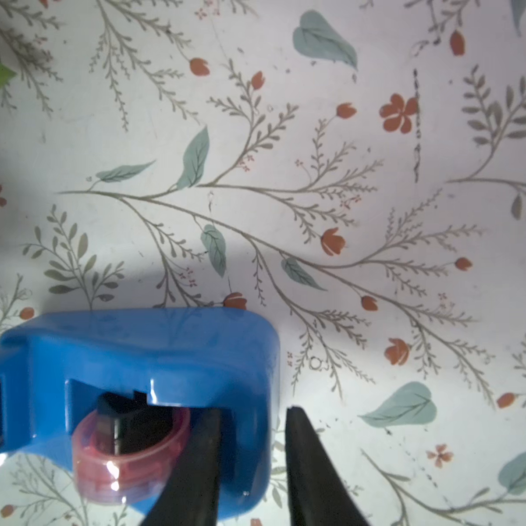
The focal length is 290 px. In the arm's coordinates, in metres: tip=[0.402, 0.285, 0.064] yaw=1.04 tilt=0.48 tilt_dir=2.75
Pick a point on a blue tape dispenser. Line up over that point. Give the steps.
Blue tape dispenser: at (83, 395)
Where the gripper would land: (255, 425)
Error right in the picture ≈ -0.065 m
Error up in the picture ≈ 0.002 m
Picture right, in the arm's axes = (cos(yaw), sin(yaw)) = (cos(1.04), sin(1.04)) = (0.506, 0.862)
Picture up, in the arm's axes = (-sin(yaw), cos(yaw)) = (-0.862, 0.506)
Move = error right · picture right + error up · picture up = -0.065 · (0.506, 0.862) + 0.002 · (-0.862, 0.506) = (-0.035, -0.055) m
Target = tip + move = (0.402, 0.285) + (-0.035, -0.055) = (0.367, 0.230) m
Distance to move = √((-0.035)² + (-0.055)²) = 0.065 m
Already lined up (within 0.02 m)? 0.065 ≥ 0.02, so no
